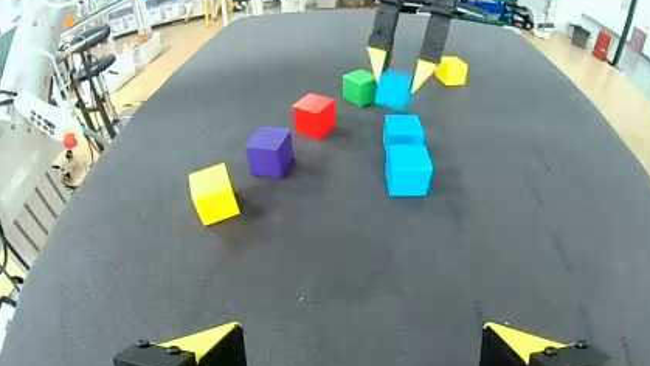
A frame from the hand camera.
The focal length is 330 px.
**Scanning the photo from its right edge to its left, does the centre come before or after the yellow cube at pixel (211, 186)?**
before

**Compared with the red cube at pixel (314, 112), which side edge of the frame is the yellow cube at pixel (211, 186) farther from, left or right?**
right

